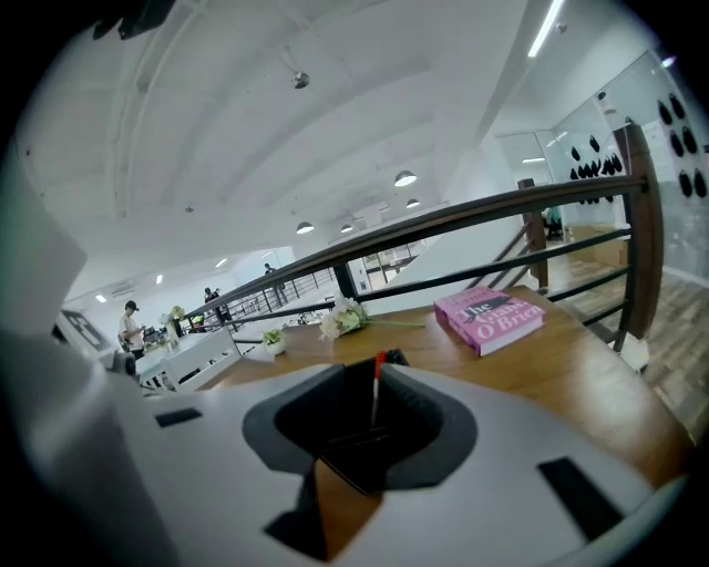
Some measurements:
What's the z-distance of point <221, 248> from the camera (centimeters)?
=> 337 cm
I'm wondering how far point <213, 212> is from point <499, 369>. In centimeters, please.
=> 505 cm
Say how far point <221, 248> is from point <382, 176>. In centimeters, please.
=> 477 cm
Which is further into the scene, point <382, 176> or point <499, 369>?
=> Point <382, 176>
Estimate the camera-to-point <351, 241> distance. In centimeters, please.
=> 62 cm
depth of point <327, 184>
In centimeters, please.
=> 432 cm
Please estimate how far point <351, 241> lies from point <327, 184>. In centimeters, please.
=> 464 cm
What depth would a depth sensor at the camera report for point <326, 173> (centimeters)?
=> 388 cm
